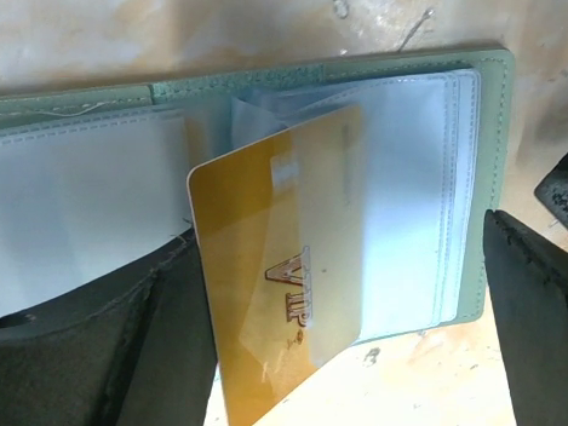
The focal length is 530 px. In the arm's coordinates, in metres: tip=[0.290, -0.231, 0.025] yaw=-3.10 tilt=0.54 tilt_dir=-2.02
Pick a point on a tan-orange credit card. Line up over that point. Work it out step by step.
Tan-orange credit card: pixel (276, 191)
Spot straight below the gripper: (354, 216)
Offset right in the picture ≈ -0.023 m
Offset up in the picture ≈ 0.018 m
Picture right, in the arm's axes = (cos(yaw), sin(yaw)) = (cos(-3.10), sin(-3.10)) = (-0.999, -0.042)
Picture up, in the arm's axes = (-sin(yaw), cos(yaw)) = (0.042, -0.999)
Move = offset right × picture right + offset up × picture up = -0.023 × (-0.999, -0.042) + 0.018 × (0.042, -0.999) = (0.024, -0.017) m
New position = tip + move = (0.290, -0.231) + (0.024, -0.017) = (0.314, -0.248) m
Length of the move = √(0.024² + (-0.017)²) = 0.029 m
Lined up already (within 0.02 m)? 0.029 ≥ 0.02, so no
